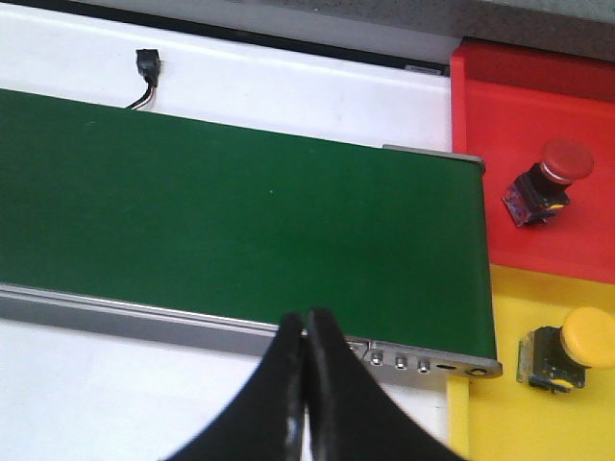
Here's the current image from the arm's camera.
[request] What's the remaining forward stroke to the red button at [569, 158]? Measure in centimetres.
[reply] 25.3 centimetres
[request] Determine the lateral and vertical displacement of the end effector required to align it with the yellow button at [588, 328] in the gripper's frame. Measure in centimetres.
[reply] 16.6 centimetres to the right, 9.1 centimetres down
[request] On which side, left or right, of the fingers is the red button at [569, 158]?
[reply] right
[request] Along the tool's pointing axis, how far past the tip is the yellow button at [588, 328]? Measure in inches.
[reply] 5.8 inches
